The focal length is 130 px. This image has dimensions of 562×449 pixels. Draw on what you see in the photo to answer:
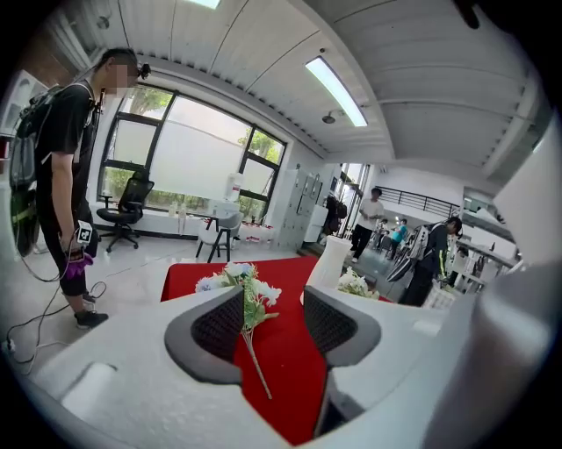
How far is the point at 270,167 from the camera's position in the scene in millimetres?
3082

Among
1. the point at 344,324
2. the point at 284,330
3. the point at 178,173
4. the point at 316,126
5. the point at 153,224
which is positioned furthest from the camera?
the point at 316,126

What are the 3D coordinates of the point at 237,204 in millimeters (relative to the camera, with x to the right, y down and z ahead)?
(-686, -301, 2227)

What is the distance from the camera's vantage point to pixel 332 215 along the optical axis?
3.655 m

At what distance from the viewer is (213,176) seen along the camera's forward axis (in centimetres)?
242.4

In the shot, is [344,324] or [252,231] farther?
[252,231]

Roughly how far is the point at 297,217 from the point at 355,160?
2009 millimetres

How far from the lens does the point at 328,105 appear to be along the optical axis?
5.598 feet

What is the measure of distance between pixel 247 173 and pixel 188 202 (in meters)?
1.381

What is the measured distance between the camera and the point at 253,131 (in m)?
2.493

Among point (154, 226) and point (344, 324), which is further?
point (154, 226)

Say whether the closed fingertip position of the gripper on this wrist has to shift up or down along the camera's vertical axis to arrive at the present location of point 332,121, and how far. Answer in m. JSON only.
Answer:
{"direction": "up", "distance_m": 1.596}

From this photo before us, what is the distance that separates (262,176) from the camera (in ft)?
10.158

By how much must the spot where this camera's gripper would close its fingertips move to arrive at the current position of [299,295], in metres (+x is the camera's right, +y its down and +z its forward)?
(0.074, 0.216, 0.332)

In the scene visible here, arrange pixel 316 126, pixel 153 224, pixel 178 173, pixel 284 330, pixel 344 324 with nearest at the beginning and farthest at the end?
1. pixel 344 324
2. pixel 284 330
3. pixel 153 224
4. pixel 178 173
5. pixel 316 126

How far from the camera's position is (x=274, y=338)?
0.825 ft

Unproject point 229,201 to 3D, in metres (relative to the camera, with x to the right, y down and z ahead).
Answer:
(-0.804, -0.353, 2.153)

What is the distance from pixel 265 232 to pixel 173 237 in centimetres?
179.2

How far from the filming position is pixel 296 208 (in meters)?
2.901

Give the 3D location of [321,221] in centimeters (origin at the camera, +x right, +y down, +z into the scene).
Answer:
(120.6, -1.9, 349.8)

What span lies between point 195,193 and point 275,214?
1.740 m

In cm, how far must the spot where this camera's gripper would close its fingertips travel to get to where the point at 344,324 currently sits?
5.8

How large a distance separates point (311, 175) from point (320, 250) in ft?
5.996

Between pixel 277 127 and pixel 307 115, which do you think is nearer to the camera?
pixel 307 115

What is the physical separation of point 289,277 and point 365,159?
10.900 feet

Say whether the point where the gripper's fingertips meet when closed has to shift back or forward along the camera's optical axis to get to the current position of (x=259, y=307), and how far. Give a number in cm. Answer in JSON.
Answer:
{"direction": "forward", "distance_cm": 16.1}

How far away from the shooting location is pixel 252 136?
8.314ft
